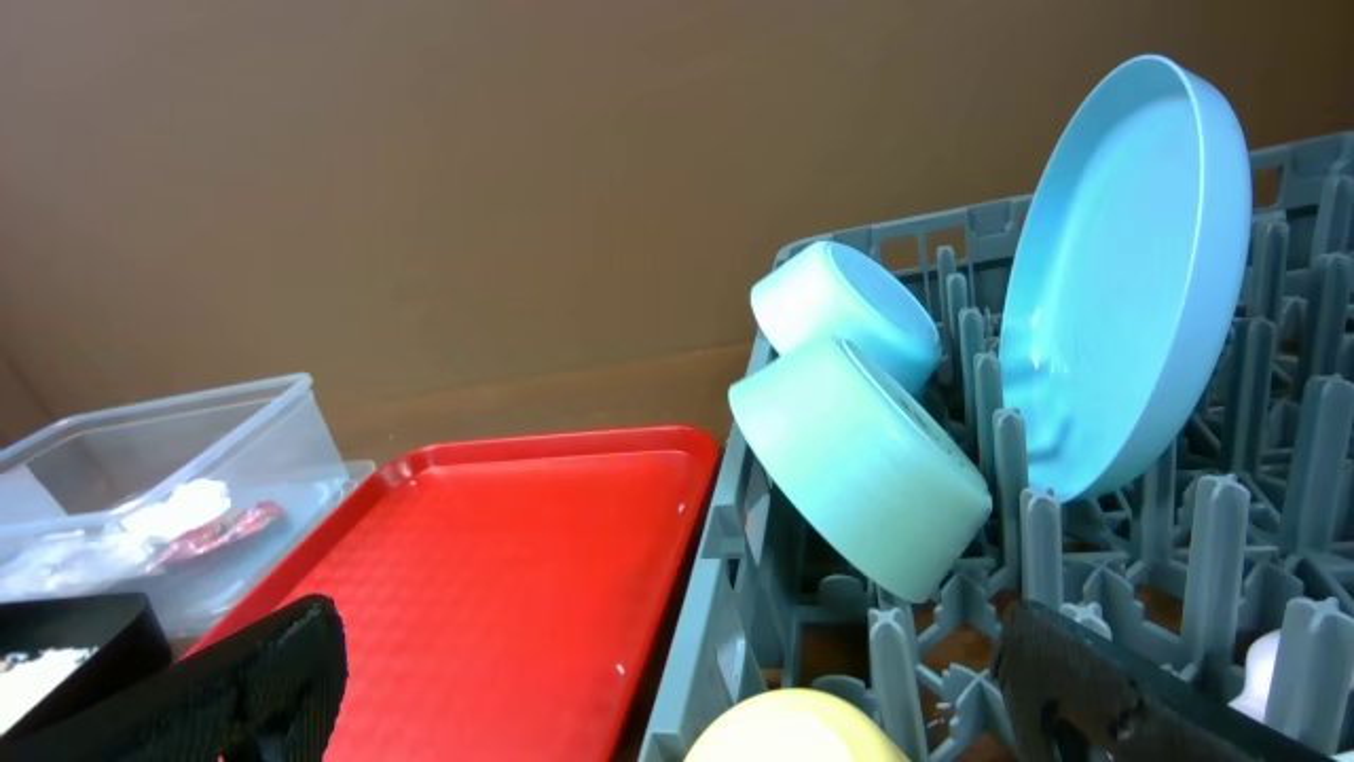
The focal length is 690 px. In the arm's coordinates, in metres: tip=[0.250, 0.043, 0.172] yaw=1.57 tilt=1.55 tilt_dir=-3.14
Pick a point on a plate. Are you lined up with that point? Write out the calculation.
Plate: at (1120, 276)
Spot straight below the gripper: below the image
Gap right in the image ≈ 0.189 m
Gap up in the image ≈ 0.227 m
Image right, in the arm's axes = (cos(yaw), sin(yaw)) = (cos(1.57), sin(1.57)) = (0.001, 1.000)
Image up, in the arm's axes = (-sin(yaw), cos(yaw)) = (-1.000, 0.001)
Move = gap right * image right + gap up * image up = 0.189 * (0.001, 1.000) + 0.227 * (-1.000, 0.001) = (-0.227, 0.189) m
Target = tip + move = (0.250, 0.043) + (-0.227, 0.189) = (0.023, 0.232) m
Distance to move = sqrt((-0.227)^2 + 0.189^2) = 0.295 m
Lined up (within 0.02 m)? 0.295 >= 0.02, so no
